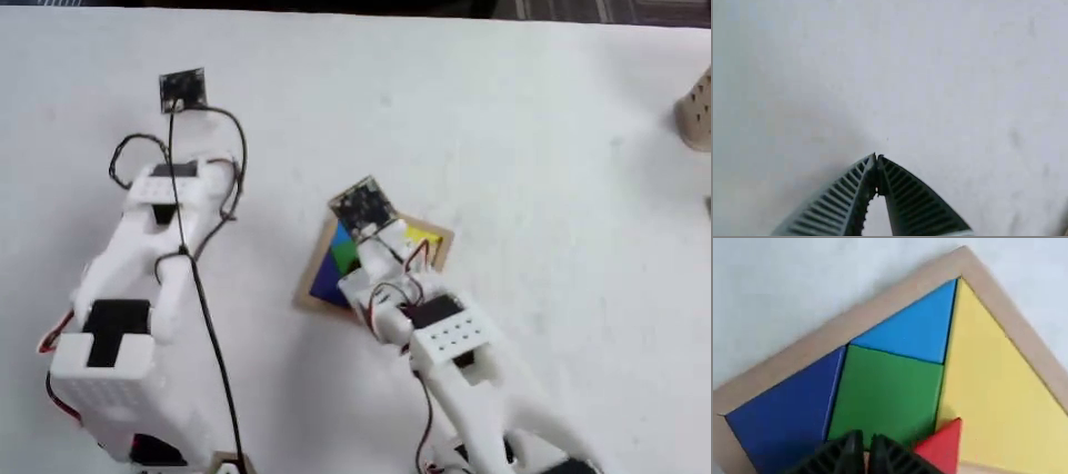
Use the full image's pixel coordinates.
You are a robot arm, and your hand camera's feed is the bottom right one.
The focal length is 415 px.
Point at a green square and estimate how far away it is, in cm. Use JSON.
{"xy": [887, 395], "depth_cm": 15.5}
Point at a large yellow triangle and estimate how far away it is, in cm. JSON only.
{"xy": [1010, 409], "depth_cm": 15.7}
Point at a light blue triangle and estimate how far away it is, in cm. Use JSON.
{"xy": [914, 327], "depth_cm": 16.1}
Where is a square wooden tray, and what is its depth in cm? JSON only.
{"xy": [791, 359], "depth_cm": 15.9}
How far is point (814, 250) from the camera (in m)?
0.18
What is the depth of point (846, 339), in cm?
16.0
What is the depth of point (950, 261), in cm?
16.9
